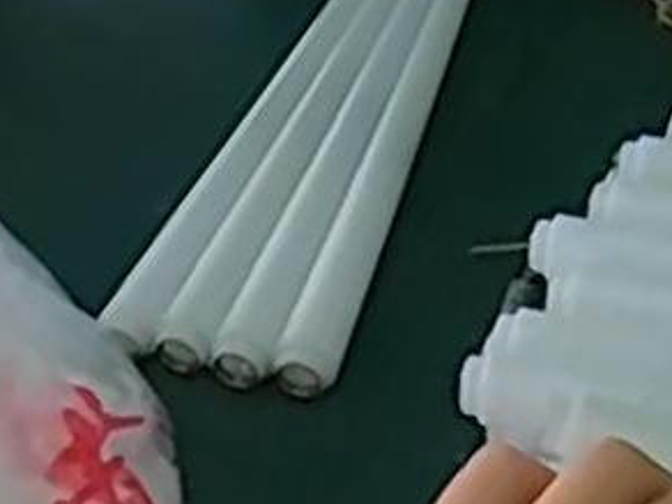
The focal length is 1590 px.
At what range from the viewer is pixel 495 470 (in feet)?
1.089

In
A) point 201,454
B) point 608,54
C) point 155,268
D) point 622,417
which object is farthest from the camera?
point 608,54

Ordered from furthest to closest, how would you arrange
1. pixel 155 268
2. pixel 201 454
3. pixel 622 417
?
pixel 155 268
pixel 201 454
pixel 622 417

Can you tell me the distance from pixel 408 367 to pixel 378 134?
10.5 cm

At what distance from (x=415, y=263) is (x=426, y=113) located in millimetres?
75

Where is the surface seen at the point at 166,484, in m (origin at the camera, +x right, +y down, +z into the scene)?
(-0.047, 0.064, 0.446)

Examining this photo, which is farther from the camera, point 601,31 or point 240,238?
point 601,31

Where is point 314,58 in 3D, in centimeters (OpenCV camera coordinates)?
(-0.8, -7.2, 59.0)

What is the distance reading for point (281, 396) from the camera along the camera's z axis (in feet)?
1.579

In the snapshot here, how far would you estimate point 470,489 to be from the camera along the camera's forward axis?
32.9 cm

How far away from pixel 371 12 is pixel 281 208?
0.118 metres

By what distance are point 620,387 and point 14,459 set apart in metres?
0.163

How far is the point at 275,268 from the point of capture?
50.3cm

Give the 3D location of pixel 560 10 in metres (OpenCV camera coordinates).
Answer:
(0.086, -0.092, 0.605)

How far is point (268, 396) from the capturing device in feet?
1.586

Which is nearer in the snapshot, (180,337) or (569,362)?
(569,362)

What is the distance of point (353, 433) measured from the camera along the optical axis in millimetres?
468

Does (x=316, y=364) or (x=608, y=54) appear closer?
(x=316, y=364)

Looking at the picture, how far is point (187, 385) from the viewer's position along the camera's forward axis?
0.491 m

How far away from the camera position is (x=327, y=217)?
522 millimetres

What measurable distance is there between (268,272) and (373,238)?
4.0 centimetres

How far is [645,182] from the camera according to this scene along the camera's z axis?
0.474 metres

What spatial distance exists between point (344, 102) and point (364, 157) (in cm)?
3.2
